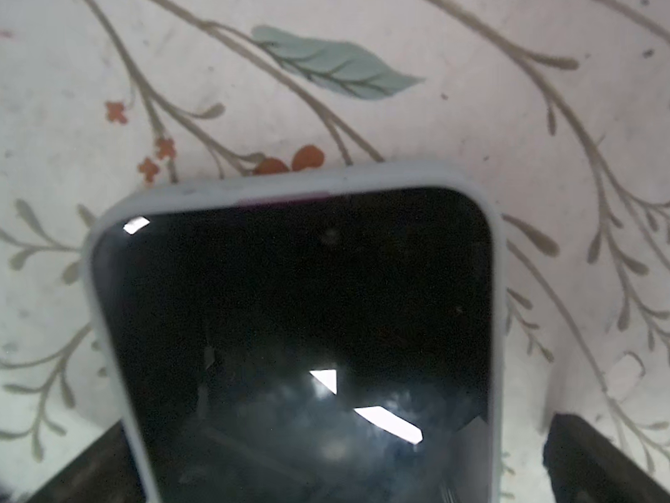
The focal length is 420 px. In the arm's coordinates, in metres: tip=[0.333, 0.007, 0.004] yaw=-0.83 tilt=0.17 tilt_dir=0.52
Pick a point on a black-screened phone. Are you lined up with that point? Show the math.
Black-screened phone: at (293, 346)
Going straight down, the gripper lands at: (347, 441)
Error right in the picture ≈ -0.010 m
Error up in the picture ≈ 0.027 m
Picture right, in the arm's axes = (cos(yaw), sin(yaw)) = (cos(-0.83), sin(-0.83)) = (0.675, -0.738)
Picture up, in the arm's axes = (-sin(yaw), cos(yaw)) = (0.738, 0.675)
Move = error right × picture right + error up × picture up = -0.010 × (0.675, -0.738) + 0.027 × (0.738, 0.675) = (0.013, 0.026) m
New position = tip + move = (0.333, 0.007) + (0.013, 0.026) = (0.346, 0.033) m
Length of the move = √(0.013² + 0.026²) = 0.029 m
Lined up (within 0.02 m)? 0.029 ≥ 0.02, so no
